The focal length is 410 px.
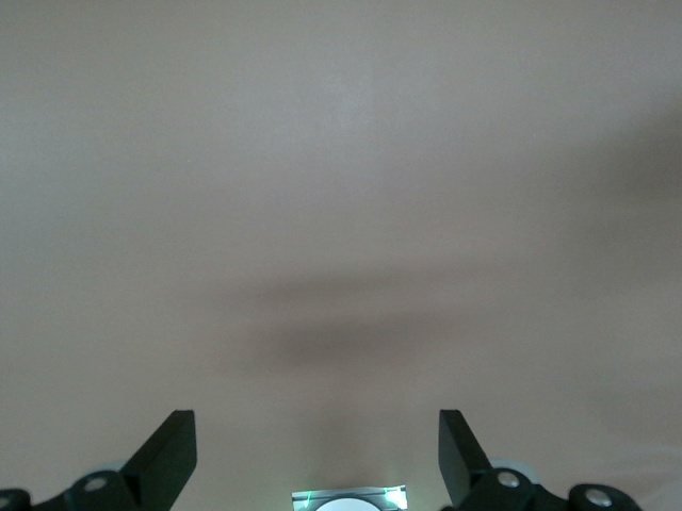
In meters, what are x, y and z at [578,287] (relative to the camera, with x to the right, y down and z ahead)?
(0.353, 0.042, 0.619)

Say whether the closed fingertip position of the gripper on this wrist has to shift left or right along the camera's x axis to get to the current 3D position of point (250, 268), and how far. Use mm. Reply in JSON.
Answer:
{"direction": "left", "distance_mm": 129}

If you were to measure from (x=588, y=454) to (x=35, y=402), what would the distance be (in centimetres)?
90.8

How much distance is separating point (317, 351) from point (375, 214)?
0.756 ft

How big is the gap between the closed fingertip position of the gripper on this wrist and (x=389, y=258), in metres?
0.458

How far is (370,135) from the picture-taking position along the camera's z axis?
576mm

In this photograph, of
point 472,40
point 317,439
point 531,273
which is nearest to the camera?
point 472,40

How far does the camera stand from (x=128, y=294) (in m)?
0.624

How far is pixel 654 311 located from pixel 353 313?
46.2 centimetres

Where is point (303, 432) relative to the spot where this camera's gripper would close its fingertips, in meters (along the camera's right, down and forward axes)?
(-0.057, 0.219, 0.507)

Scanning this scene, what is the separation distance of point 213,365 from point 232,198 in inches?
10.41

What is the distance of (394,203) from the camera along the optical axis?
0.595 metres

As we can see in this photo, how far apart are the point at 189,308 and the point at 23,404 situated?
0.324m

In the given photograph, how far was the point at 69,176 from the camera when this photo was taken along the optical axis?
1.931 feet

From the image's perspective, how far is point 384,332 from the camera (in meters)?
0.635

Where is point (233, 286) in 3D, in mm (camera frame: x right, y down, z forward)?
(-166, 40, 621)

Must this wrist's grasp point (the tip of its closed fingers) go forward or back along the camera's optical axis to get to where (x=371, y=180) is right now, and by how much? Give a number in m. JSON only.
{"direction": "forward", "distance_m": 0.424}

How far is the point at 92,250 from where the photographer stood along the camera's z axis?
0.611 metres

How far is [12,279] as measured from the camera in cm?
62.0

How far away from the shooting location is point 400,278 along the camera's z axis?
24.31 inches

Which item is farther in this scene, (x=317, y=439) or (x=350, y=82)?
(x=317, y=439)

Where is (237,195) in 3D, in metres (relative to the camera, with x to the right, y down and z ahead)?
(-0.154, -0.093, 0.594)

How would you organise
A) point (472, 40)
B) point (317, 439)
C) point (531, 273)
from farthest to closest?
point (317, 439), point (531, 273), point (472, 40)

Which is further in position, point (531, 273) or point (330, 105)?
point (531, 273)

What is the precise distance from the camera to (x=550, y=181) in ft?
1.928

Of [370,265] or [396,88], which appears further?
[370,265]

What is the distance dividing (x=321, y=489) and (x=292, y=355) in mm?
249
